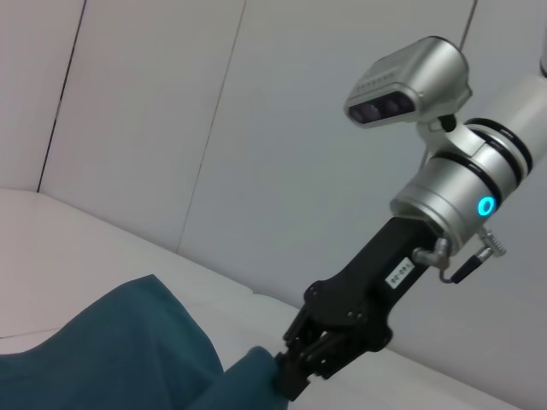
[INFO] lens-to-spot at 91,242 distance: 876 mm
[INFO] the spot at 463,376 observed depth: 717 mm
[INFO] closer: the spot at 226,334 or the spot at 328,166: the spot at 226,334
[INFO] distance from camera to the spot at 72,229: 920 mm
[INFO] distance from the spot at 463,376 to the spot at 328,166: 360 mm
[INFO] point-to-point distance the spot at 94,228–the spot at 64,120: 283 mm
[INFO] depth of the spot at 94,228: 967 mm
